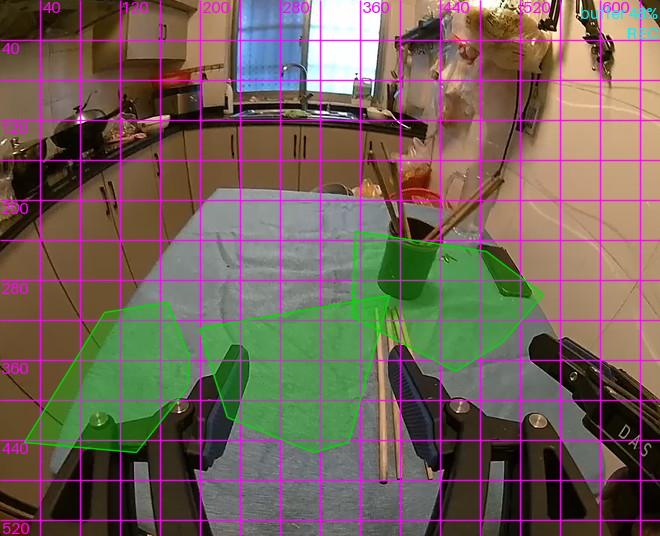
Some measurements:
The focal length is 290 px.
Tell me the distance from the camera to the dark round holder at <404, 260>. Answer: 37.5 cm
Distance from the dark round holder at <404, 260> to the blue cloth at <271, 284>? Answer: 19.1 cm
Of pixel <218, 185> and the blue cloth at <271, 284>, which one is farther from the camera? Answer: Pixel <218, 185>
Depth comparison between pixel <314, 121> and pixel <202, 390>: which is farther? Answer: Pixel <314, 121>
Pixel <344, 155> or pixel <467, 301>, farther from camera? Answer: Pixel <344, 155>
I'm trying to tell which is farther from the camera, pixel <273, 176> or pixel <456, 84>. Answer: Pixel <273, 176>
